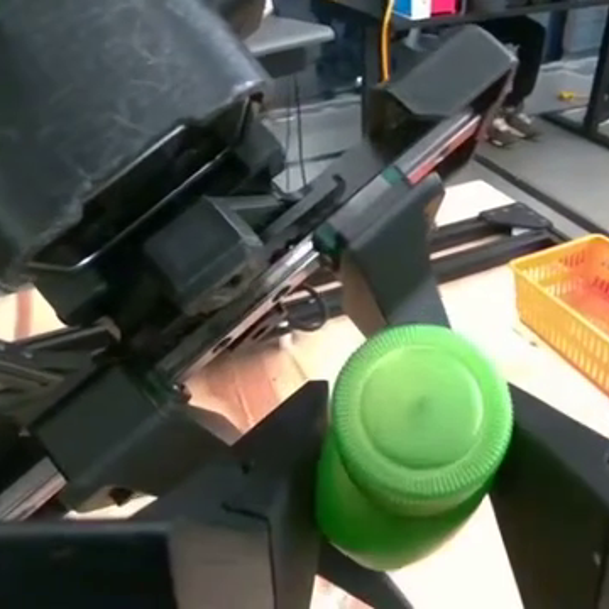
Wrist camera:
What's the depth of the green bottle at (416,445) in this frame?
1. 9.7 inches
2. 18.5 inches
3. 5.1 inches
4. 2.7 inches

4. 2.7 inches

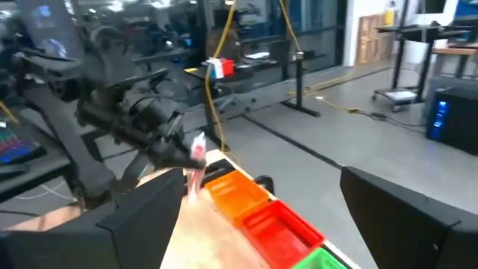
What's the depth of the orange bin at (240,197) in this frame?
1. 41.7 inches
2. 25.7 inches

2. 25.7 inches

